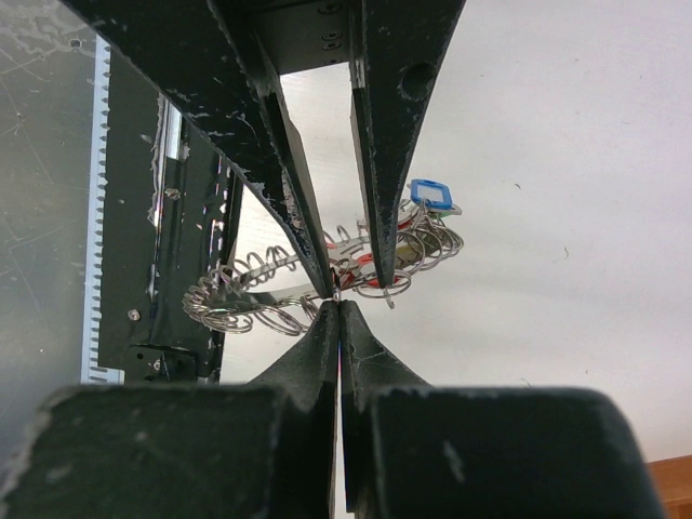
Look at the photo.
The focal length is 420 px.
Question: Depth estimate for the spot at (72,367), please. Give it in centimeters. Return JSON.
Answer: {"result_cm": 42.5}

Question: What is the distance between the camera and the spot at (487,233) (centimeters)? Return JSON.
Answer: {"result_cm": 39.2}

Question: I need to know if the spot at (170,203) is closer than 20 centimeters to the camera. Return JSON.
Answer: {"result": false}

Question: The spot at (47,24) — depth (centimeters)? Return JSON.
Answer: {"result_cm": 35.7}

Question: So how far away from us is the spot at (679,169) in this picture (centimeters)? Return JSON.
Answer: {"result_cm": 37.7}

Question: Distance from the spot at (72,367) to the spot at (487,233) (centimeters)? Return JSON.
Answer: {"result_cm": 43.1}

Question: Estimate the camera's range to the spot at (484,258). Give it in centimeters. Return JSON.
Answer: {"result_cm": 39.7}

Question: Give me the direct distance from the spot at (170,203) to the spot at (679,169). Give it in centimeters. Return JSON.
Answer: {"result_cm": 46.4}

